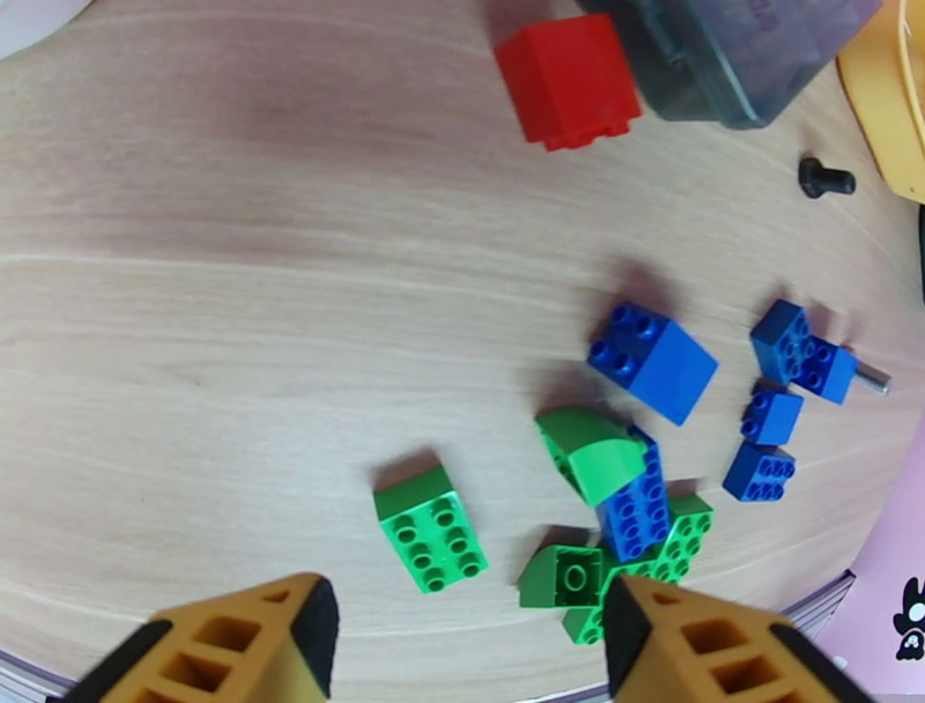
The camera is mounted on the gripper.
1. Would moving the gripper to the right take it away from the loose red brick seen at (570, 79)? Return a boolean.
false
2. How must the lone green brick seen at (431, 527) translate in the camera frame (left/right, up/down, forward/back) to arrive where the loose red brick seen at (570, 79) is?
right 0.045m, up 0.150m and back 0.053m
